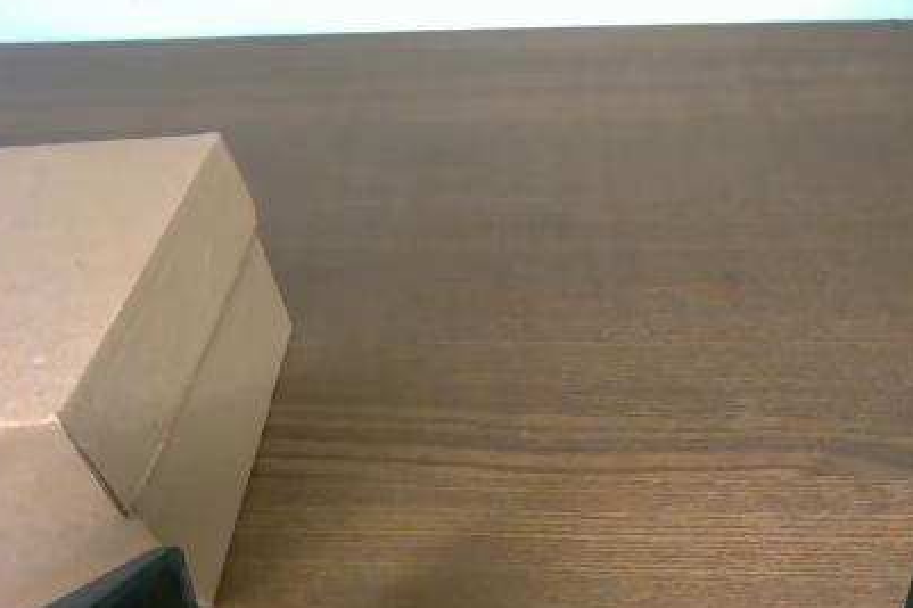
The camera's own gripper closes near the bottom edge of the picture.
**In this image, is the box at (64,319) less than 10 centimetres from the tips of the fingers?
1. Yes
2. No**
2. No

